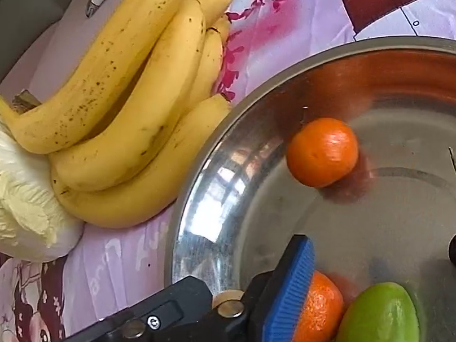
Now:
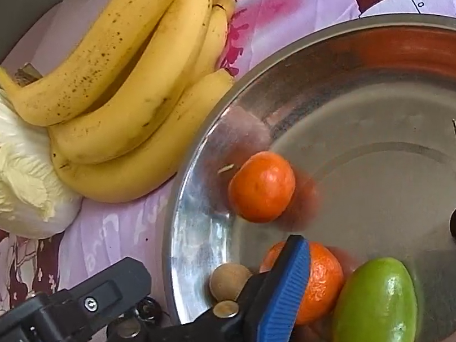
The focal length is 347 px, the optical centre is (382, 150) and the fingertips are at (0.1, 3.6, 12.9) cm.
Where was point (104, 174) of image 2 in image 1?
[104, 201]
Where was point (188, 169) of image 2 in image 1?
[187, 196]
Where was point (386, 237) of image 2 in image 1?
[387, 264]
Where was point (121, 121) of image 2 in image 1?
[118, 150]
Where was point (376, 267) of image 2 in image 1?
[378, 291]
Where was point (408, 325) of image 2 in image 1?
out of view
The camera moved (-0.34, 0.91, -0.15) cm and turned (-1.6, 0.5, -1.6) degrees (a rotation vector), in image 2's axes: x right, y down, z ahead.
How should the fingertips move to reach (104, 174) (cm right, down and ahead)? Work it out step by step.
In image 1: (104, 201)
Lens distortion: too large to triangulate
Estimated depth ≈ 20.5 cm
Right of the camera ≈ -21.6 cm
Down from the camera ≈ 1.9 cm
Offset = (right, down, depth) - fingertips = (-21.6, 1.9, 20.5) - (0.1, 3.6, 12.9) = (-21.7, -1.7, 7.6) cm
If I closed now, would that point be between the fingertips? no
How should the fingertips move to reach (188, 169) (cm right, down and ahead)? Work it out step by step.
In image 1: (187, 196)
Lens distortion: too large to triangulate
Estimated depth ≈ 18.3 cm
Right of the camera ≈ -11.6 cm
Down from the camera ≈ 1.1 cm
Offset = (right, down, depth) - fingertips = (-11.6, 1.1, 18.3) - (0.1, 3.6, 12.9) = (-11.7, -2.5, 5.4) cm
If I closed now, would that point be between the fingertips? no
